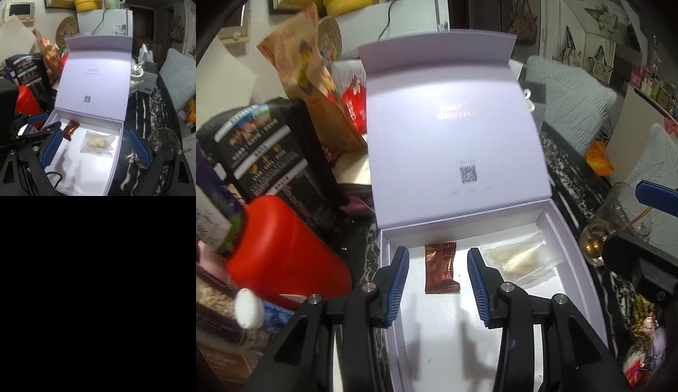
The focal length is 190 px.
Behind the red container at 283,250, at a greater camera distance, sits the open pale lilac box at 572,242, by 6.8 cm.
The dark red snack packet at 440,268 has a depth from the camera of 21.6 cm.
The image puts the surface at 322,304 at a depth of 6.1 cm.
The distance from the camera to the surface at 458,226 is 21.8 cm.
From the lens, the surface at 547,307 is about 6.2 cm away.
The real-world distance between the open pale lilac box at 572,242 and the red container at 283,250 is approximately 29.4 cm.
